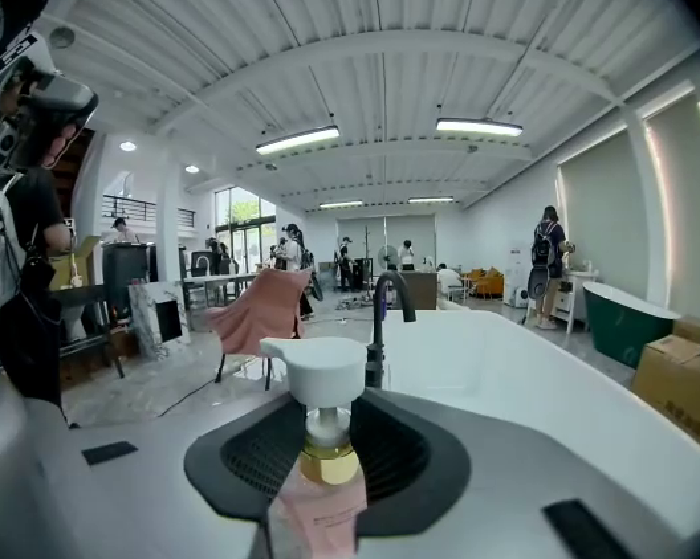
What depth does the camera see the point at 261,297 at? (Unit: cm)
113.3 centimetres.

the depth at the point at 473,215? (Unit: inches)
196.2 inches.

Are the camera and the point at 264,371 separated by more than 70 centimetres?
Yes.

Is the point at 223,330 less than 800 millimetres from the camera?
No.

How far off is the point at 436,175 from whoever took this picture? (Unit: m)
4.131 metres.

